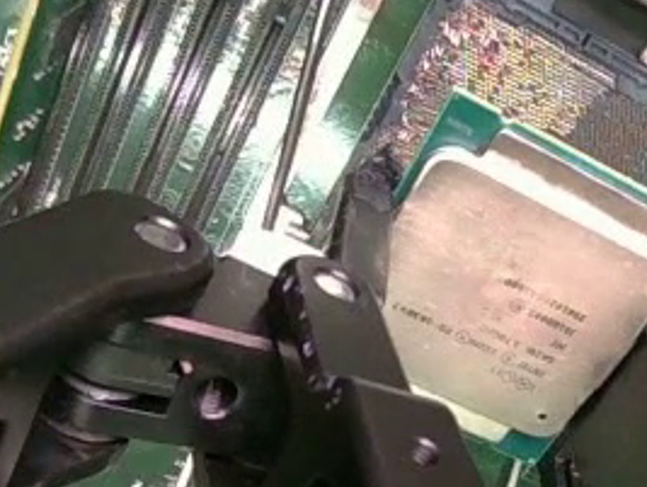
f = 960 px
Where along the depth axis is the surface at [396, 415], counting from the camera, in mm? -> 89 millimetres
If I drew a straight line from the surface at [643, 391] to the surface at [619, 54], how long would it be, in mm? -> 61 millimetres
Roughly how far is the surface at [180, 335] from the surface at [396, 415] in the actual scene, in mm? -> 28 millimetres
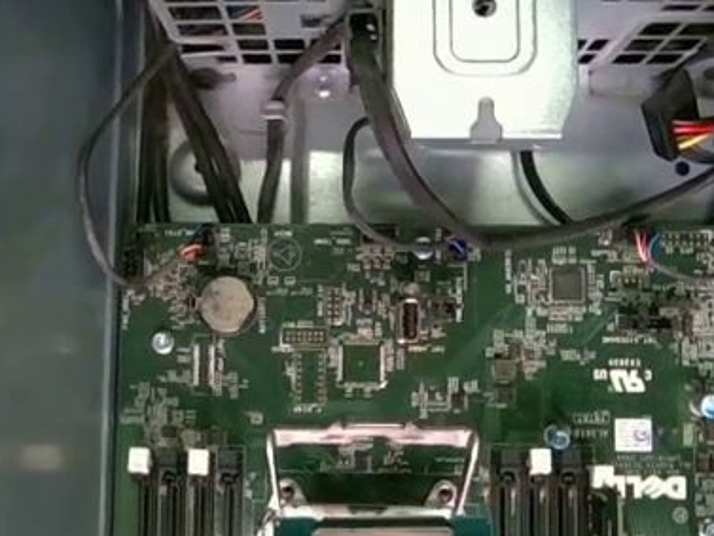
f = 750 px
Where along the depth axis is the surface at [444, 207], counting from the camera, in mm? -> 230 millimetres
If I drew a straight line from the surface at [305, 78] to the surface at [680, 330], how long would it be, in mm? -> 167 millimetres
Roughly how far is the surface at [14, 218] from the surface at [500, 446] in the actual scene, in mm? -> 178 millimetres
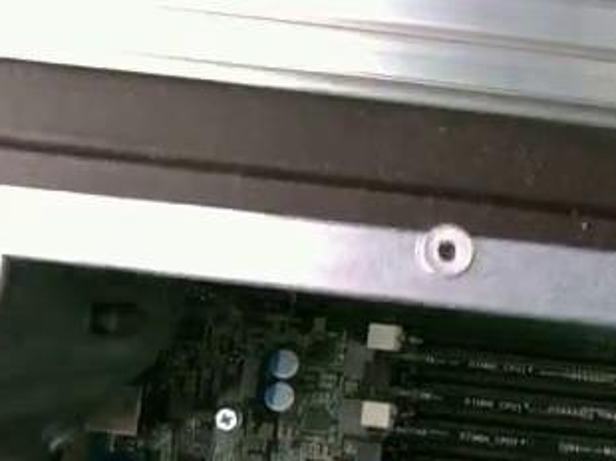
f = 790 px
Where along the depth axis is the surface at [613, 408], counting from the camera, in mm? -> 207 millimetres
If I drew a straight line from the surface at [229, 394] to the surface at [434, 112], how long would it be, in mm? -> 164 millimetres
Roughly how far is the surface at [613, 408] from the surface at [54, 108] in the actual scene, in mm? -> 179 millimetres
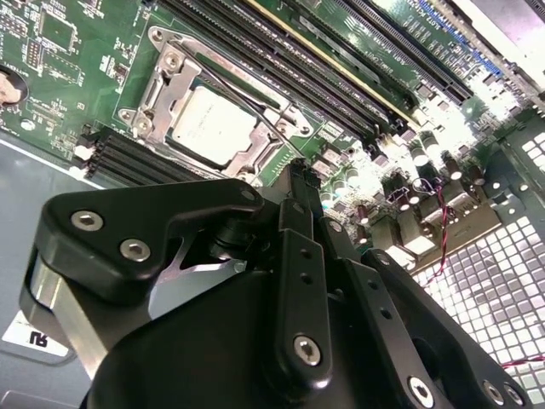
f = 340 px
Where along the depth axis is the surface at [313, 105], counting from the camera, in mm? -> 186 millimetres
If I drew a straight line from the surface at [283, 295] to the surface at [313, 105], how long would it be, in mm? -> 136 millimetres
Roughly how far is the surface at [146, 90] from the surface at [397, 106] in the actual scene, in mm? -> 133 millimetres
